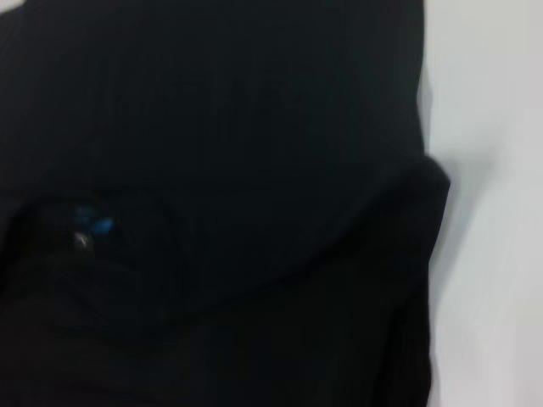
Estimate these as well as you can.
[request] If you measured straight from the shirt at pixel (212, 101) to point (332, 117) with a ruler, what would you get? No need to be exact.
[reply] 10 cm
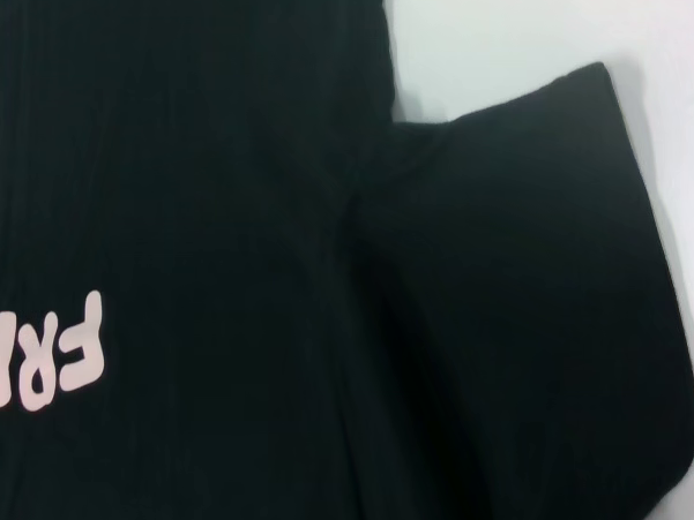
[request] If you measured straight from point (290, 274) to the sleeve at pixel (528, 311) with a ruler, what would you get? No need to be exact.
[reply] 10 cm
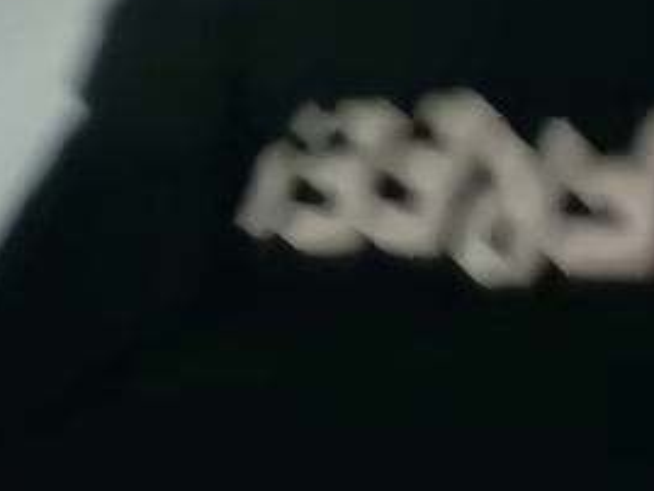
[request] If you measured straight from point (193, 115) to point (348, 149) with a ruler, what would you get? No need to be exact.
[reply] 9 cm
